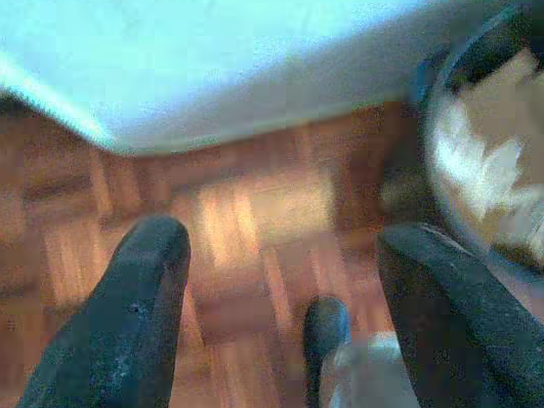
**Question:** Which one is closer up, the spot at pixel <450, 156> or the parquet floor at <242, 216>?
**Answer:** spot at pixel <450, 156>

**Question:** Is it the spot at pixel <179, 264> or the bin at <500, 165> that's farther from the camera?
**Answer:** bin at <500, 165>

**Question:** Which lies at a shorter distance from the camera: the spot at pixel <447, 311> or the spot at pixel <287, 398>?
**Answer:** spot at pixel <447, 311>

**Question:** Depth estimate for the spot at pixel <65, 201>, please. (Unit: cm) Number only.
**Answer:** 68.2

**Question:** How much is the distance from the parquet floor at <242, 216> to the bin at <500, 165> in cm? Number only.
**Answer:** 37.7

